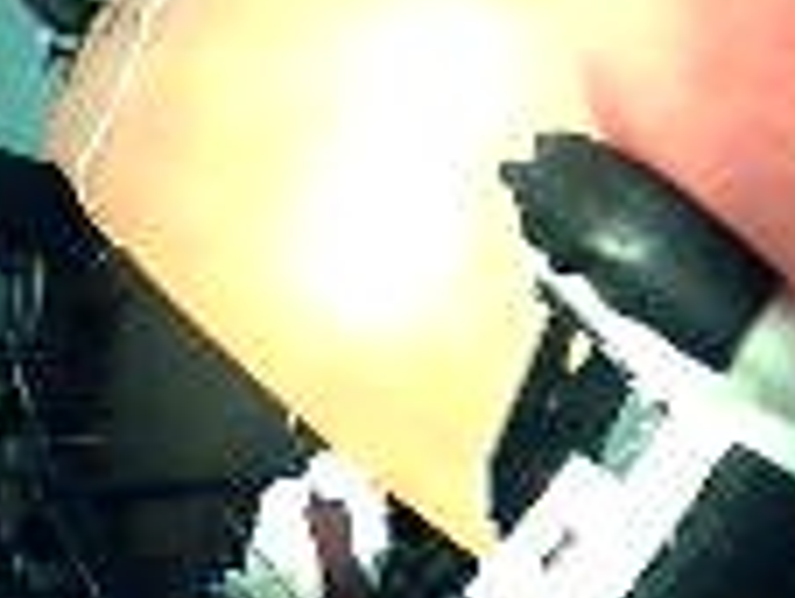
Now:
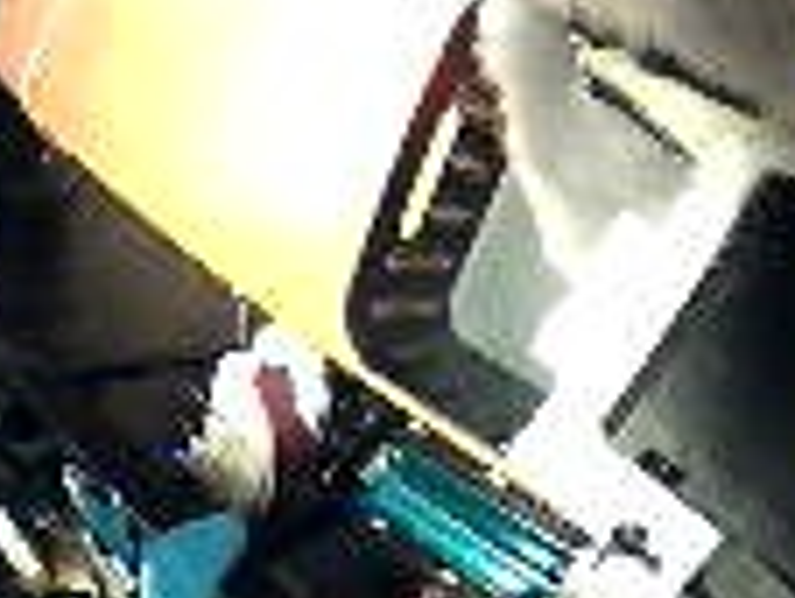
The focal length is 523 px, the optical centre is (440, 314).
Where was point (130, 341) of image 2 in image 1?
[175, 453]
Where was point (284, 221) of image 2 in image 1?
[367, 342]
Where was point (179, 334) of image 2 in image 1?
[228, 452]
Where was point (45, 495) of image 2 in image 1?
out of view
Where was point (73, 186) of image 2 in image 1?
[125, 292]
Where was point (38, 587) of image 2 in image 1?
out of view
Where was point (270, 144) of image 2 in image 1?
[352, 248]
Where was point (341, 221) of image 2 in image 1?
[442, 345]
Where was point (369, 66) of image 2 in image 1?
[479, 157]
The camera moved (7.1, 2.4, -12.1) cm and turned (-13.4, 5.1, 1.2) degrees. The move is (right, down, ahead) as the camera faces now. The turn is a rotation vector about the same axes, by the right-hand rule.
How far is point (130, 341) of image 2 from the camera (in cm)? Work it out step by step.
Match in image 1: (175, 453)
Lens distortion: too large to triangulate
Depth by eye ≈ 237.0 cm
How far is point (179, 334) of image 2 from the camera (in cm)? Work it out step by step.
Match in image 1: (228, 452)
Lens distortion: too large to triangulate
Depth by eye ≈ 213.3 cm
